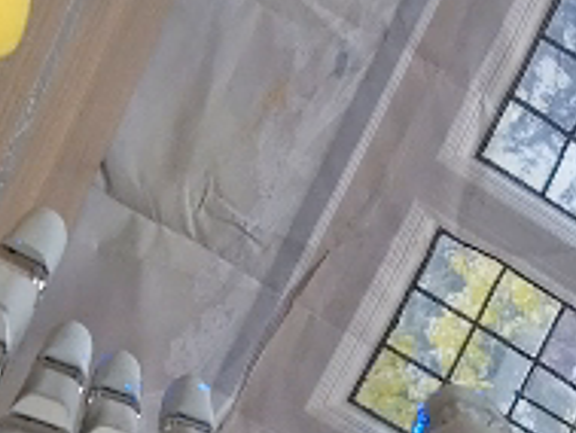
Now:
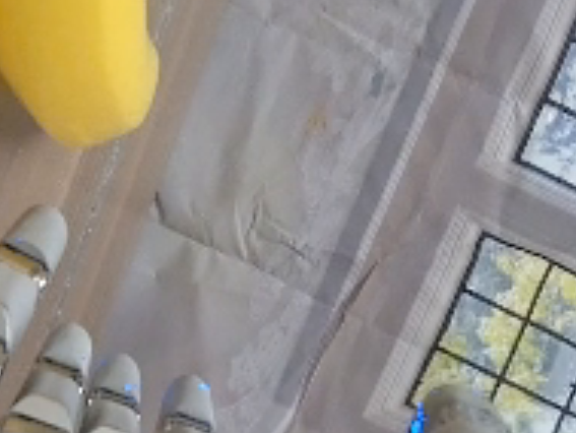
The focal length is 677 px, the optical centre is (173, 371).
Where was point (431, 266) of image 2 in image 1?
[384, 260]
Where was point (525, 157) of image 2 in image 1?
[487, 154]
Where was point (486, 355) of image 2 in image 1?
[432, 356]
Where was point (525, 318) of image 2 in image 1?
[475, 321]
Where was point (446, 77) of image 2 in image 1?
[413, 64]
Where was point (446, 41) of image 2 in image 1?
[415, 25]
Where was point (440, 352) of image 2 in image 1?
[387, 349]
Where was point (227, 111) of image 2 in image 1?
[183, 79]
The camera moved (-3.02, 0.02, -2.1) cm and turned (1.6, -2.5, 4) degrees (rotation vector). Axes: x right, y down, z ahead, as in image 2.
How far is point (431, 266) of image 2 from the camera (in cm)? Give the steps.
Same point in image 1: (384, 260)
Lens distortion: small, but non-square pixels can throw off triangulation
Estimated depth ≈ 61.5 cm
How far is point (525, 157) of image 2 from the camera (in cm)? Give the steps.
Same point in image 1: (487, 154)
Lens distortion: small, but non-square pixels can throw off triangulation
Estimated depth ≈ 60.9 cm
